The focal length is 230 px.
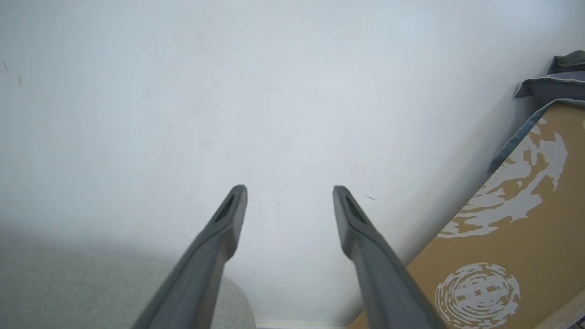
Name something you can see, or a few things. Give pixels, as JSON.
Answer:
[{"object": "grey cushion", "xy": [548, 86]}]

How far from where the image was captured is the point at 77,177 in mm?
361

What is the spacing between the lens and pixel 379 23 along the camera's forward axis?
0.356 m

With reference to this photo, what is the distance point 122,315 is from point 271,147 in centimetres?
32.0

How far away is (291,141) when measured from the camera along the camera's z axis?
416 mm

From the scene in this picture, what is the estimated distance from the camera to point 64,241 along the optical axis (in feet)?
1.353

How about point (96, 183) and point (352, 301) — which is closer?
point (96, 183)

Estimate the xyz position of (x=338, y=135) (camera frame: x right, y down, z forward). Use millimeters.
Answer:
(91, -53, 432)

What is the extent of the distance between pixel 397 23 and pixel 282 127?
253 mm

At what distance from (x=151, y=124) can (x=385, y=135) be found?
0.421 meters

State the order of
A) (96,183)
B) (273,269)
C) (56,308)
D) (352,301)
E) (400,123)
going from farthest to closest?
(352,301) > (273,269) > (400,123) > (96,183) > (56,308)

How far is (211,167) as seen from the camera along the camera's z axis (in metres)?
0.405

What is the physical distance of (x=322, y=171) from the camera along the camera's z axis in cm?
46.2

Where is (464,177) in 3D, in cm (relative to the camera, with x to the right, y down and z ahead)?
(44.5, 3.4, 56.6)

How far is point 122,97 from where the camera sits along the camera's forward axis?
32.2 centimetres

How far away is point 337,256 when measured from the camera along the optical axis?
593mm

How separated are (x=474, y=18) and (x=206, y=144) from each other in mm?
531

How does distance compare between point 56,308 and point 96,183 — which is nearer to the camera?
point 56,308
